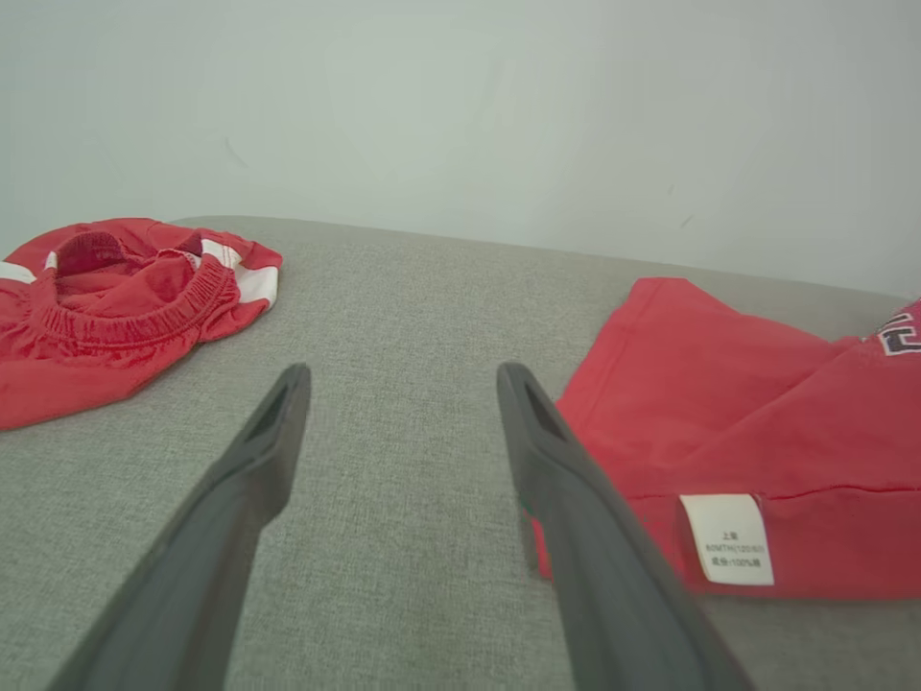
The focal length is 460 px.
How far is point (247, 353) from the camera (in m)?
0.268
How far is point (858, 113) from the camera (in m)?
0.482
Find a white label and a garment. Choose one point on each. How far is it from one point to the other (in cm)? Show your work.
White label: pixel (724, 514), depth ≈ 16.9 cm
Garment: pixel (55, 327), depth ≈ 24.7 cm
Difference in the image plane ≈ 32.0 cm
Depth difference = 24.7 - 16.9 = 7.8 cm
Straight-line distance = √(difference in the image plane² + depth difference²) = √(32.0² + 7.8²) = 32.9 cm
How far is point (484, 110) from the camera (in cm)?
53.4
